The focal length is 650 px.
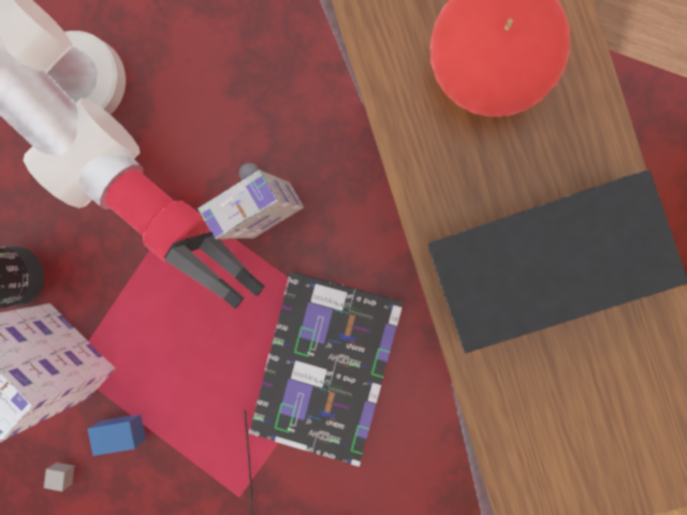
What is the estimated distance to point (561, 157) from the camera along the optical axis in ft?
1.344

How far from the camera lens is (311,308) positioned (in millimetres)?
896

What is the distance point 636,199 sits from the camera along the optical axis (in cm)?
36.2

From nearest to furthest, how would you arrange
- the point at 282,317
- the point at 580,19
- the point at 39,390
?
the point at 580,19
the point at 39,390
the point at 282,317

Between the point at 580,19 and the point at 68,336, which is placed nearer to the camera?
the point at 580,19

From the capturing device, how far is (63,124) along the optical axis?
0.786 meters

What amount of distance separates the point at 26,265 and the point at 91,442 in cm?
26.7

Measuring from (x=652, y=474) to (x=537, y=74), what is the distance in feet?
0.851

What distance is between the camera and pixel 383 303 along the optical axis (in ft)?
2.903

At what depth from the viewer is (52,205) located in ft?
3.132

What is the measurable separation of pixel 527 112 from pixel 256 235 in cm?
55.7

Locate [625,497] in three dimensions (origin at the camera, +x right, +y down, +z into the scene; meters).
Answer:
(0.179, 0.152, 0.413)

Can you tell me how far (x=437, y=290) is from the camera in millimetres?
421

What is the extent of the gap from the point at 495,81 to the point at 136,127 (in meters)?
0.704

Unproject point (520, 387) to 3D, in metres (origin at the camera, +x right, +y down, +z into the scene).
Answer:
(0.113, 0.084, 0.418)

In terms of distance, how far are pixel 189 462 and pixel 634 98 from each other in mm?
798

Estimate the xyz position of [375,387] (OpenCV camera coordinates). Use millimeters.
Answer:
(43, 178, 890)

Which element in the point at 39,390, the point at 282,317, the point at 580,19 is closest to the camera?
the point at 580,19

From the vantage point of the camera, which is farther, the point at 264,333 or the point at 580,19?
the point at 264,333

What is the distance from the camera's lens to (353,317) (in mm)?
890

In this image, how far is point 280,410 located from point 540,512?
534 millimetres

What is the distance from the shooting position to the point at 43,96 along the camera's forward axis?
2.498 feet
